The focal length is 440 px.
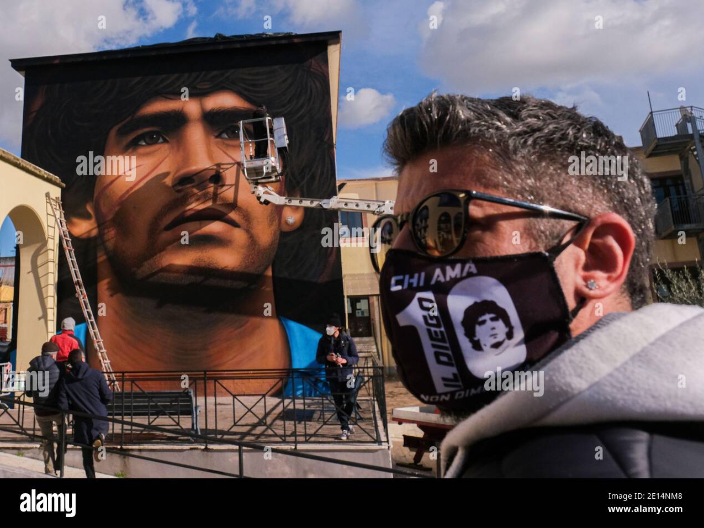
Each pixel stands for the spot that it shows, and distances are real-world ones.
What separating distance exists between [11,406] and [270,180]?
319 inches

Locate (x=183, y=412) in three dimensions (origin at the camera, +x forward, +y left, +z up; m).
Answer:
(8.61, 3.29, -2.90)

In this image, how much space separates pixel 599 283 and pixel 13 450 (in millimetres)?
9941

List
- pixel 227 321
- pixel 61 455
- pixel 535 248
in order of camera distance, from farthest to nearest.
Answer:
pixel 227 321, pixel 61 455, pixel 535 248

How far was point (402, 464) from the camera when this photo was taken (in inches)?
377

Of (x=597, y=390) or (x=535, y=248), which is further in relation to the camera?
(x=535, y=248)

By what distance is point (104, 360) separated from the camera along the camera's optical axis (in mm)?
11784

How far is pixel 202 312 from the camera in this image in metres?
12.2

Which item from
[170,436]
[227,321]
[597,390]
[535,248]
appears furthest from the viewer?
[227,321]

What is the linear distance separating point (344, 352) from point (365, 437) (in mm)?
1726

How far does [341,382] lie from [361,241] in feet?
37.1

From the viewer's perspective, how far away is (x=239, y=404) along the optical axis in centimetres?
1124

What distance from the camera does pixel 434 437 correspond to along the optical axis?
8.04 meters

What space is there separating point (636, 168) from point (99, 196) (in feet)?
46.7

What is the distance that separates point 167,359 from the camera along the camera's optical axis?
12069 mm

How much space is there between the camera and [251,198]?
12510 millimetres

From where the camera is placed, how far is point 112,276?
12.6 meters

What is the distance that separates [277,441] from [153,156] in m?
9.29

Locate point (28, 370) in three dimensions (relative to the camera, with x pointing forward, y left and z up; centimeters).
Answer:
(665, 486, -161)

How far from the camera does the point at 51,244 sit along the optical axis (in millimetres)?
12156

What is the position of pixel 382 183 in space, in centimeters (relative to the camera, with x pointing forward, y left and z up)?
(2377, -163, 432)

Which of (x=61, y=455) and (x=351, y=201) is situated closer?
(x=61, y=455)

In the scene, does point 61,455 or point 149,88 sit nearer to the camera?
point 61,455
